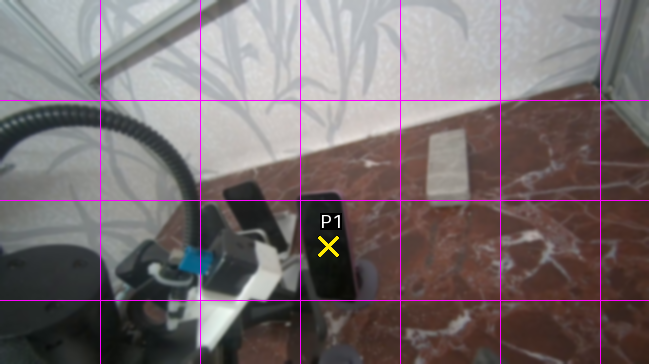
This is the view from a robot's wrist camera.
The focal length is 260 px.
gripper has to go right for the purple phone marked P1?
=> Nope
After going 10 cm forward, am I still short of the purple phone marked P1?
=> Yep
